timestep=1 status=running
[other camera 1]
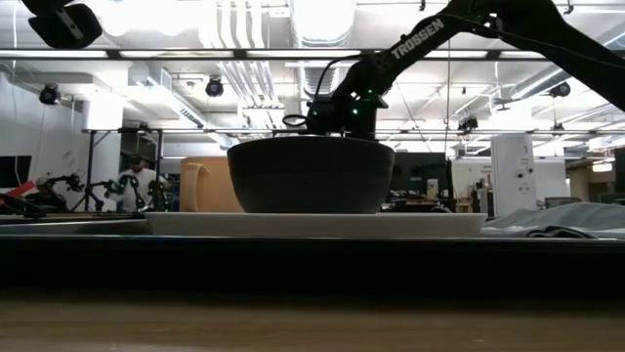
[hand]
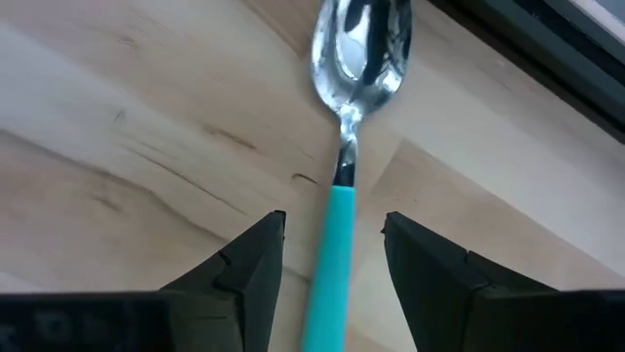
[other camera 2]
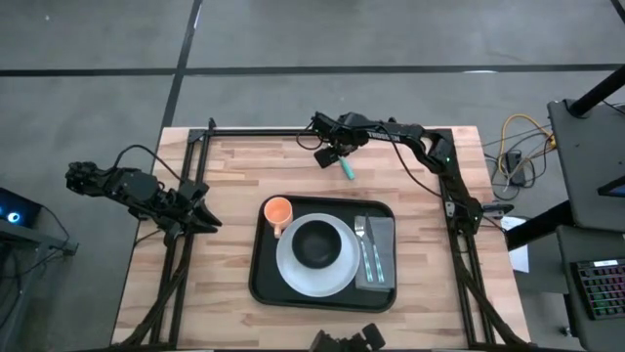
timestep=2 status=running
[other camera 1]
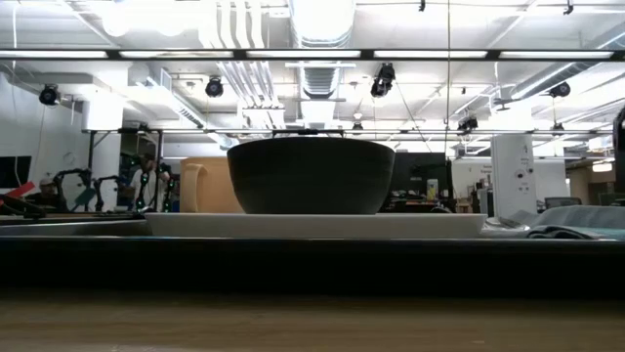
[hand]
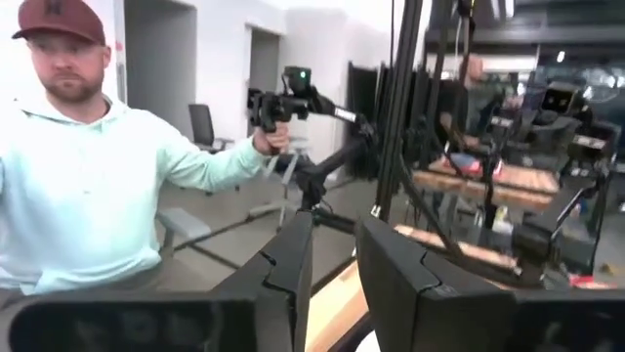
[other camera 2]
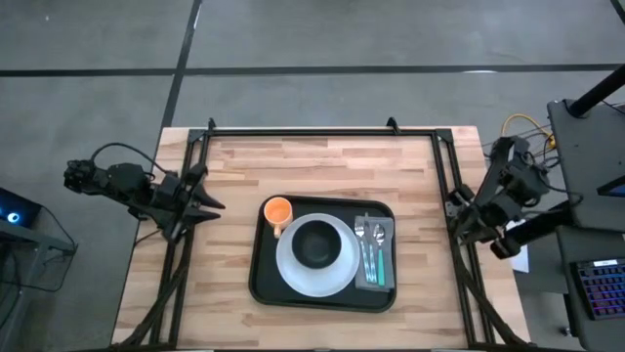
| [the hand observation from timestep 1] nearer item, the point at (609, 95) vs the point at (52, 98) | The point at (52, 98). |
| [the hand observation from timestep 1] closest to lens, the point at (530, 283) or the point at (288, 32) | The point at (530, 283). |
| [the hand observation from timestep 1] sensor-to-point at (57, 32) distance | 120mm. |
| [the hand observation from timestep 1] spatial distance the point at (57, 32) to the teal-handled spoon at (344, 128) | 116mm. |
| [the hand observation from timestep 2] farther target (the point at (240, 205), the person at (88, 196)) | The point at (240, 205). |
